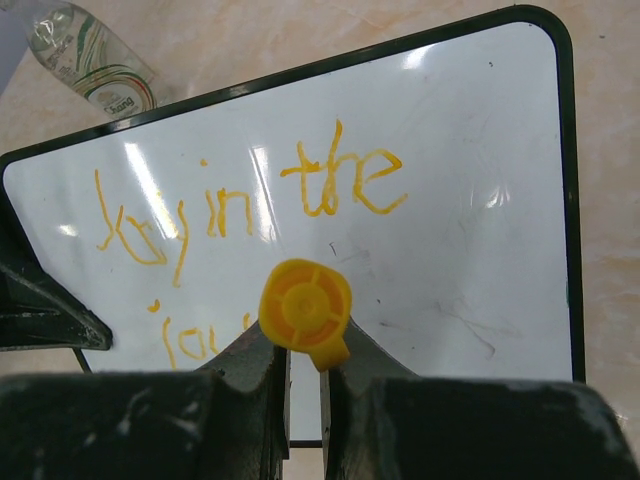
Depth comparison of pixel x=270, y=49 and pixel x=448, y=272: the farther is pixel x=270, y=49.
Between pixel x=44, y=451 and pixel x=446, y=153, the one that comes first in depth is pixel x=44, y=451.
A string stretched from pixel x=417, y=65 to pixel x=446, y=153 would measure 3.8 centimetres.
